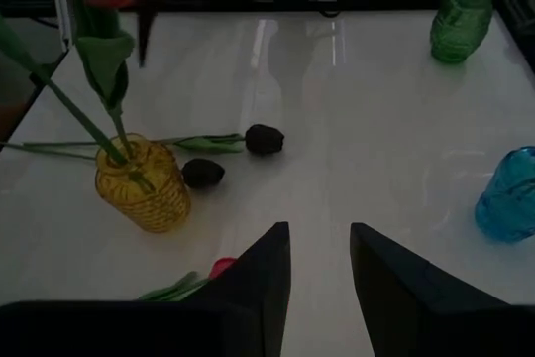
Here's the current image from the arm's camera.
Prompt: What distance is the blue vase at (x=521, y=207) from the robot's fingertips in centimetres?
Response: 24.7

Prompt: Which direction and how far sideways to align the fingertips with the black tulip at (x=264, y=137) in centimetres?
Response: left by 4.4

Prompt: Say whether the arm needs to shift left or right to align with the yellow vase at (x=152, y=199).
Response: left

